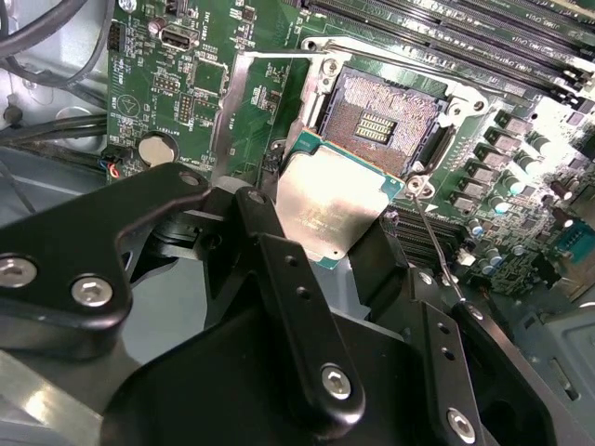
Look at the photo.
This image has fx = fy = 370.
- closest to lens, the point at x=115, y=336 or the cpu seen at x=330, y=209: The point at x=115, y=336.
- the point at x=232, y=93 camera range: 7.4 in.
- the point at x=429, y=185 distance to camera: 8.7 in.
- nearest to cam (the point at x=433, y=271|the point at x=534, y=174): The point at x=534, y=174.
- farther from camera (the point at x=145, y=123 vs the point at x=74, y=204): The point at x=145, y=123.
